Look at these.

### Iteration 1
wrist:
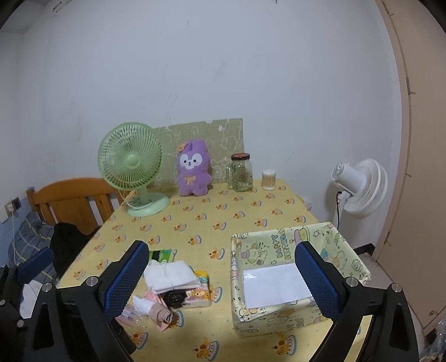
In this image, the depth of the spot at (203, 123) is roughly 75 centimeters.
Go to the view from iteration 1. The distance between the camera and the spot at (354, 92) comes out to 69 centimeters.
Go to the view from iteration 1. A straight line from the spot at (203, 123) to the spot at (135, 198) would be 41 centimeters long.

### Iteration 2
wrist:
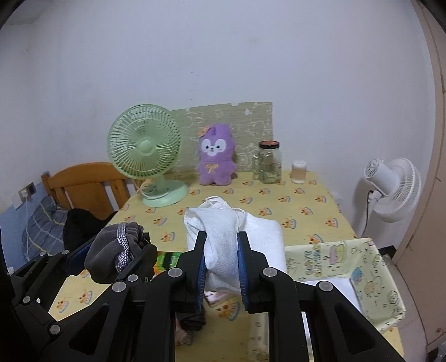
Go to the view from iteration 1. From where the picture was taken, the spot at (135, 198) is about 67 centimeters away.
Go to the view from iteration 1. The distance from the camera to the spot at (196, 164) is 70 centimeters.

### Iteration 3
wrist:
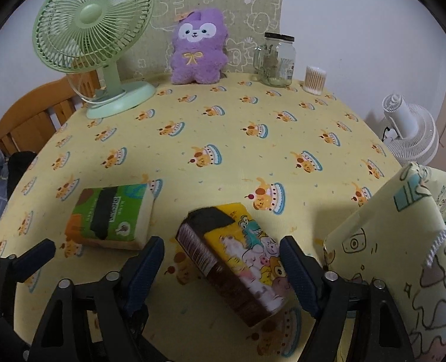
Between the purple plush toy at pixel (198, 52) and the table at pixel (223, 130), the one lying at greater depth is the purple plush toy.

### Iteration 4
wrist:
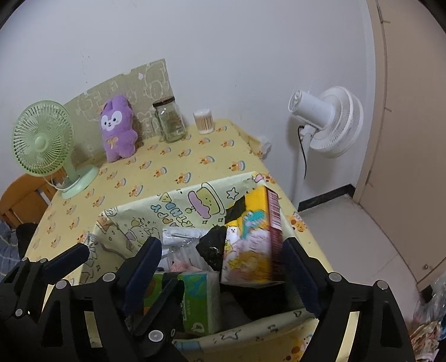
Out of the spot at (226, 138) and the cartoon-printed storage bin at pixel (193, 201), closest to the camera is the cartoon-printed storage bin at pixel (193, 201).
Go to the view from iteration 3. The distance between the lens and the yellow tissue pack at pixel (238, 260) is 9 centimeters.
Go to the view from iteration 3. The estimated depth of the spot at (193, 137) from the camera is 23 centimeters.
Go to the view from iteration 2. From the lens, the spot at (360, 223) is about 67 centimeters away.
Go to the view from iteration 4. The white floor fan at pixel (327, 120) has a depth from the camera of 55 centimeters.
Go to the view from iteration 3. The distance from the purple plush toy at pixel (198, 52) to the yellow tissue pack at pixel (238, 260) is 42 centimeters.
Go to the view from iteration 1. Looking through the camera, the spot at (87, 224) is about 86 centimeters away.
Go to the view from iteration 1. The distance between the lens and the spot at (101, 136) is 73 centimeters.
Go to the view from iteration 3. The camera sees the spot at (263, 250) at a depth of 10 centimeters.
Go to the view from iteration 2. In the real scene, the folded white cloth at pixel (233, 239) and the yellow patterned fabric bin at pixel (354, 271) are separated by 28 centimeters, point to point.
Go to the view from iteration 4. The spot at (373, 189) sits 91 centimeters from the camera.
